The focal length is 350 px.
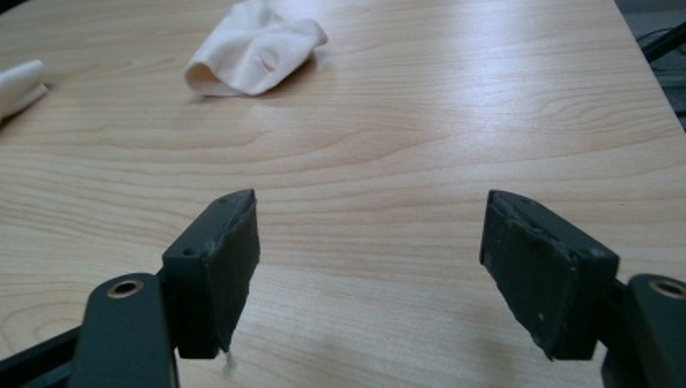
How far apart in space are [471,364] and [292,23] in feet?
0.803

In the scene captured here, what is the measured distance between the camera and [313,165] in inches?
7.12

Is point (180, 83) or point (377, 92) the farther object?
point (180, 83)

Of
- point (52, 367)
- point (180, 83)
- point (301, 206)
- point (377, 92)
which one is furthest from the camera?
point (180, 83)

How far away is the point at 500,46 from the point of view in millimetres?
221

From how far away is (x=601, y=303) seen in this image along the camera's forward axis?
0.214 ft

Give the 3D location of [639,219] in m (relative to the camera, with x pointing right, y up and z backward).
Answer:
(0.110, -0.009, -0.128)

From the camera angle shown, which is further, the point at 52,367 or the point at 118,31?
the point at 118,31

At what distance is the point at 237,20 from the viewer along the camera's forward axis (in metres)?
0.263

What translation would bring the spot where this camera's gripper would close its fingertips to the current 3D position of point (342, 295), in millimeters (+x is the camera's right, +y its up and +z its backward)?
(-9, -31, -19)

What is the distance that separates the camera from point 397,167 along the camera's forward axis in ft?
0.554

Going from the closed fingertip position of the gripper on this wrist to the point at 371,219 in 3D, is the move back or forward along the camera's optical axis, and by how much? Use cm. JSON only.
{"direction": "forward", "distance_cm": 3.9}

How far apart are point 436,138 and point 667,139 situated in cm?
9.6

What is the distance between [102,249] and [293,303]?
107 mm

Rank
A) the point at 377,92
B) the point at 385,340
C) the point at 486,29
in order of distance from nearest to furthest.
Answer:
the point at 385,340, the point at 377,92, the point at 486,29

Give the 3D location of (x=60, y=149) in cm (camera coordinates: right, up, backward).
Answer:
(-19.7, 3.1, -24.3)

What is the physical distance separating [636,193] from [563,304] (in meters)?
0.102

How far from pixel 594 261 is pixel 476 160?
0.104 metres

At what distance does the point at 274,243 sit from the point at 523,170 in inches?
4.45

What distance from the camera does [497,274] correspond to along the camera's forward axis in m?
0.090

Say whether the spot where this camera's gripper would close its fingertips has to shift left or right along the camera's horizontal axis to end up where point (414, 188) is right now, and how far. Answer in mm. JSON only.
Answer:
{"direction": "right", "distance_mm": 24}

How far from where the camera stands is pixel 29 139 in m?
0.262

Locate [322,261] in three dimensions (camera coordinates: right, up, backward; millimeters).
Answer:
(-8, -27, -143)

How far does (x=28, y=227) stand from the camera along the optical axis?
0.194 metres

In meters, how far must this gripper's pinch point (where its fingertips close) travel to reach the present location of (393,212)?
0.041

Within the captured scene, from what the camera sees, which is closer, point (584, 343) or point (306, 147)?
point (584, 343)

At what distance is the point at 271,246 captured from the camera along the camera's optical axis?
0.152 meters
